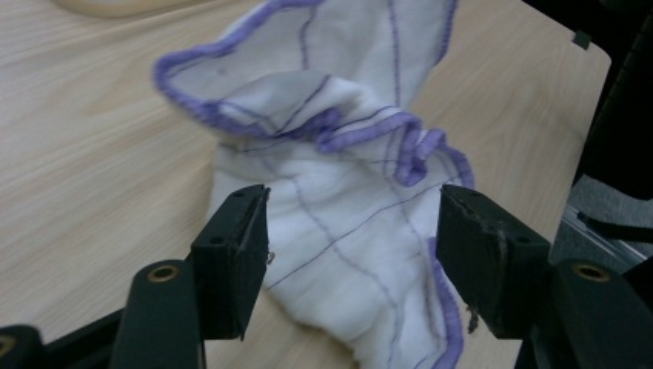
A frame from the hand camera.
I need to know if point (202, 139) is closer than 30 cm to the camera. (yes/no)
Yes
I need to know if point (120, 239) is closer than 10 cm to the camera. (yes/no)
No
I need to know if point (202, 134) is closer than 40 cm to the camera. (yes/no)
Yes
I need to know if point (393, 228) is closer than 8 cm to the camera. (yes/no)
No
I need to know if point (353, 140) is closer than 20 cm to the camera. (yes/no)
Yes
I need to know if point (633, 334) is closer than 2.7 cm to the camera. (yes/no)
No
